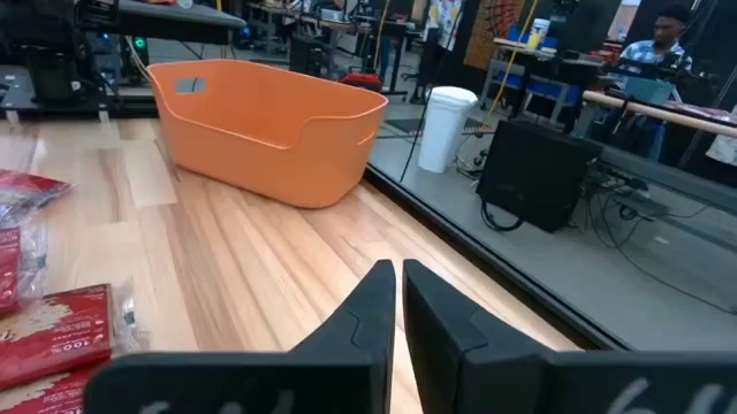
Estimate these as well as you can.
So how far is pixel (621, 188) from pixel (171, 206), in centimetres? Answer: 284.6 centimetres
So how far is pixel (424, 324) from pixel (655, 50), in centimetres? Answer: 333.5 centimetres
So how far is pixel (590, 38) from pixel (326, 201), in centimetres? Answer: 283.4 centimetres
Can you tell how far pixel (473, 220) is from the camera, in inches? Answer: 91.2 inches
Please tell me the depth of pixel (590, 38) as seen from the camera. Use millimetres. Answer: 2503 millimetres
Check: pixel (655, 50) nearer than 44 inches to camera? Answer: no
